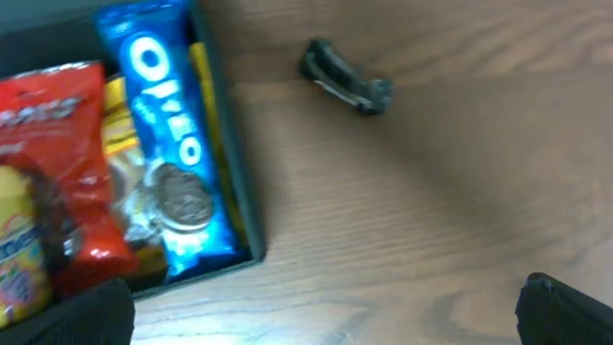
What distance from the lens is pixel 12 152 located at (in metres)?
0.27

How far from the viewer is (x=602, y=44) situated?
37.1cm

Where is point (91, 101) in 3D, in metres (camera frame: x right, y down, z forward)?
(-0.150, -0.050, 0.283)

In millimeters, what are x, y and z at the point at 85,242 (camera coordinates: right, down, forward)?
(-146, 46, 272)

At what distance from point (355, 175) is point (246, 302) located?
133mm

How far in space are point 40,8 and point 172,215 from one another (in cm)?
16.0

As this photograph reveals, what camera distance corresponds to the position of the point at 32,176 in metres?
0.27

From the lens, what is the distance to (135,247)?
0.28 meters

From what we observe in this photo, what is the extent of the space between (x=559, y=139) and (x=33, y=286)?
420mm

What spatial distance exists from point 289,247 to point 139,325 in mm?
125

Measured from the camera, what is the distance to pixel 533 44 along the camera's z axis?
1.202 feet

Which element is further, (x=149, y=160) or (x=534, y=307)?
(x=149, y=160)

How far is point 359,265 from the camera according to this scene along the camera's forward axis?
32.5 centimetres

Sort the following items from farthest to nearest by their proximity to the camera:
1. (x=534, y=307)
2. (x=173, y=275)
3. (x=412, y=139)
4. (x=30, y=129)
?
1. (x=412, y=139)
2. (x=30, y=129)
3. (x=173, y=275)
4. (x=534, y=307)

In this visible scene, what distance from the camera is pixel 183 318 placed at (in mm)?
310

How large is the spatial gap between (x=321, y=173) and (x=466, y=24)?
0.20 meters

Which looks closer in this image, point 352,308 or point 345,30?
point 352,308

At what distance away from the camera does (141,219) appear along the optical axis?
28.0 cm

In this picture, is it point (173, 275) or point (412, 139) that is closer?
point (173, 275)

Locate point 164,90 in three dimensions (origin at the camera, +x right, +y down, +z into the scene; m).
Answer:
(-0.086, -0.050, 0.245)

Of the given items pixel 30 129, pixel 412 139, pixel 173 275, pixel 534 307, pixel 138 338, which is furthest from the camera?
pixel 412 139

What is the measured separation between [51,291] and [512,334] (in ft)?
1.13

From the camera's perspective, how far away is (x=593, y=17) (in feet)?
1.23
